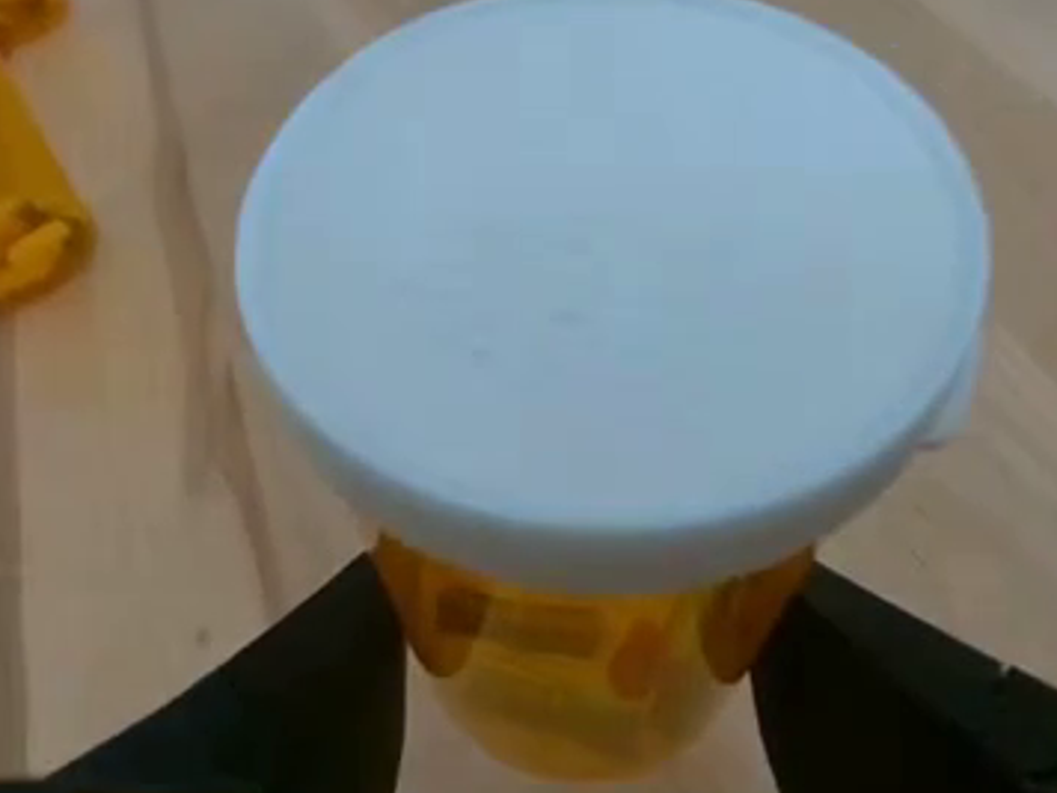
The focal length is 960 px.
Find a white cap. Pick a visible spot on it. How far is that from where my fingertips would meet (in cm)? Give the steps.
Where the fingertips would meet: pixel (567, 584), depth ~ 10.9 cm
White cap: pixel (613, 271), depth ~ 5.5 cm
Ahead = object depth - fingertip depth = 5.5 - 10.9 = -5.4 cm
Right of the fingertips ~ -0.3 cm
Down from the fingertips ~ -2.7 cm
Distance = sqrt(ahead**2 + right**2 + down**2) = sqrt((-5.4)**2 + (-0.3)**2 + (-2.7)**2) = 6.0 cm
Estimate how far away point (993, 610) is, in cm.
14.5
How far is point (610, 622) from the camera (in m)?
0.062
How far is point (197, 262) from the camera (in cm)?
22.5
